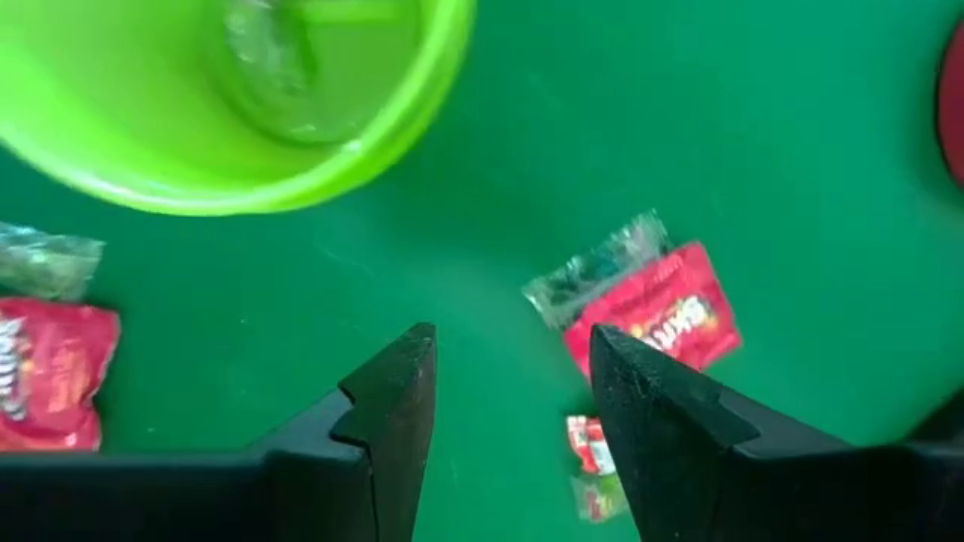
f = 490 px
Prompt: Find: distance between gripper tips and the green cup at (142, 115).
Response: approx 16 cm

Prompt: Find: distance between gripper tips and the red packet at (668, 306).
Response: approx 17 cm

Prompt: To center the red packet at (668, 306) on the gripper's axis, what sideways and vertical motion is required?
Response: 9 cm right; 5 cm down

